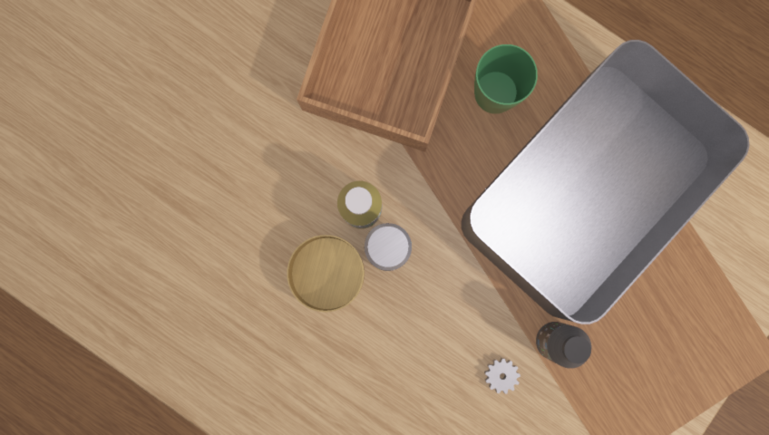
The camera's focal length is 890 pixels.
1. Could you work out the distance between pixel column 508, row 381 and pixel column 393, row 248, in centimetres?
around 24.5cm
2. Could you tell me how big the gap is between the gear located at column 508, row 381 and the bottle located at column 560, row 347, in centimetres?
around 3.4cm
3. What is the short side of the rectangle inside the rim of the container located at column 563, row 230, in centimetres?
around 18.6cm
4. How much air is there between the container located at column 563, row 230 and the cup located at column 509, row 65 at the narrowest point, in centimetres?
around 3.7cm
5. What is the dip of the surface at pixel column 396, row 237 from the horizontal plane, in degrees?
around 0 deg
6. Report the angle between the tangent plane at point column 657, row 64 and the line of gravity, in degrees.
around 0 deg
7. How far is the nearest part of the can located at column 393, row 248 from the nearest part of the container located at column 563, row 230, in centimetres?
around 7.0cm
